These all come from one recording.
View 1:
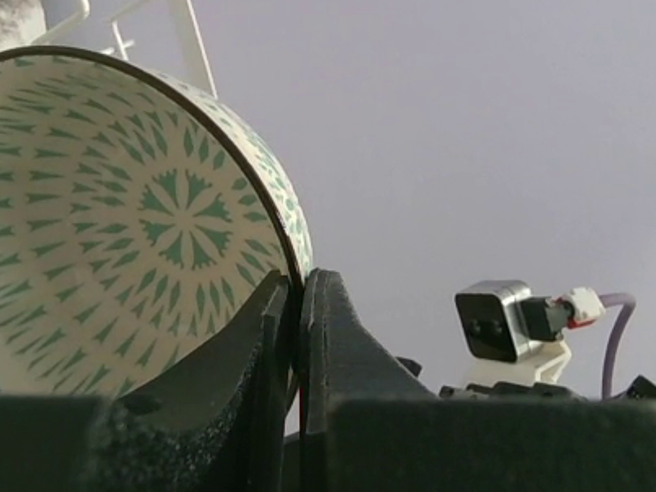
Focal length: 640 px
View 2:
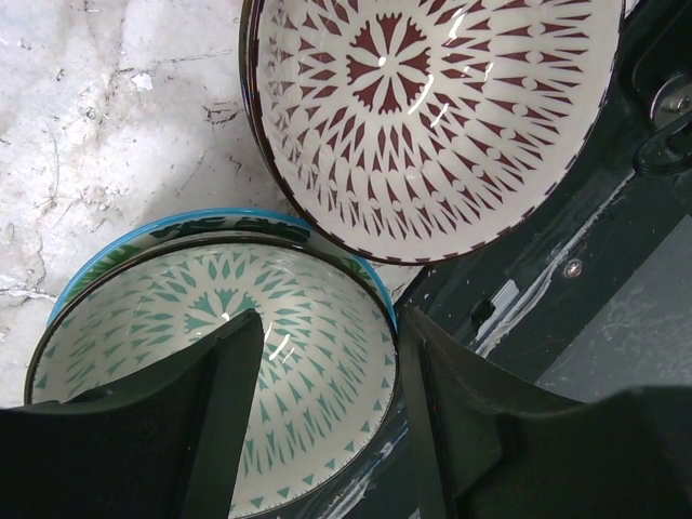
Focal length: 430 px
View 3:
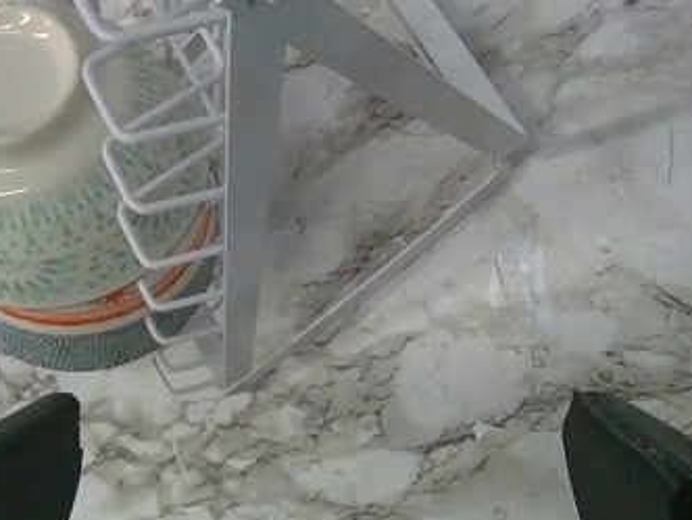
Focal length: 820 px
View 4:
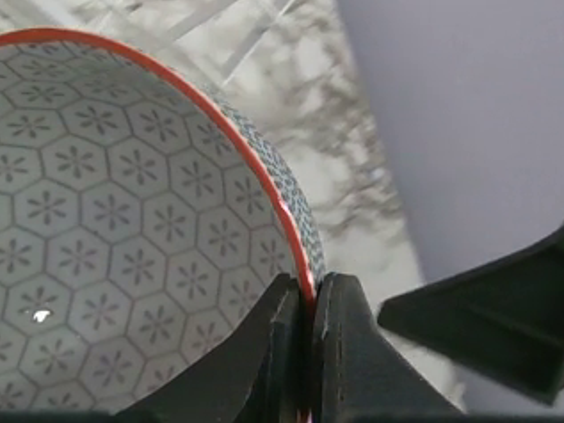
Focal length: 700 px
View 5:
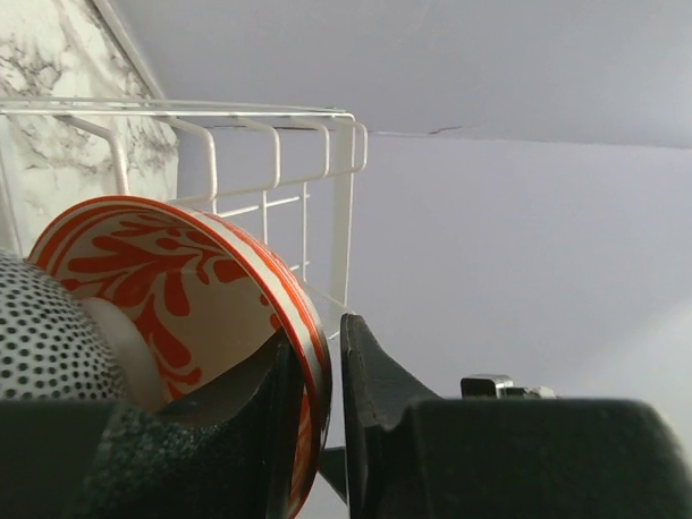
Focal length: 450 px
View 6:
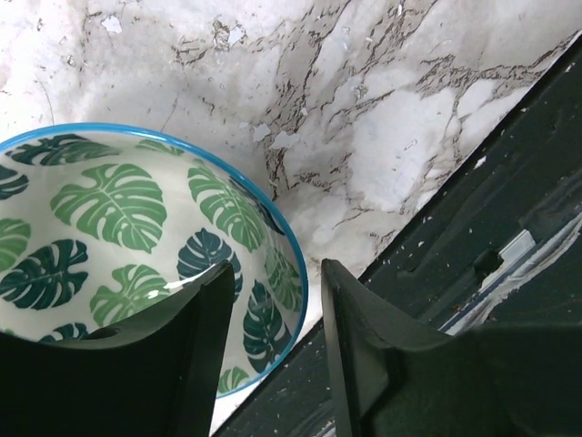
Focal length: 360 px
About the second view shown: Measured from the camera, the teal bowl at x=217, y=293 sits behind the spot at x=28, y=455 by 13 centimeters.
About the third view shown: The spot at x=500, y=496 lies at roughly 35 centimeters from the camera.
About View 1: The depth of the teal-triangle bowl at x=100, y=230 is 19 centimeters.
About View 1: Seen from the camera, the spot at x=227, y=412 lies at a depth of 7 centimeters.
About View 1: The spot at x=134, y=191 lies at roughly 18 centimeters from the camera.
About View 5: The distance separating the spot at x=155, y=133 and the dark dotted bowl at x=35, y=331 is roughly 50 centimeters.
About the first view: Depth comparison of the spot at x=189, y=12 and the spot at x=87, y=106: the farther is the spot at x=189, y=12.
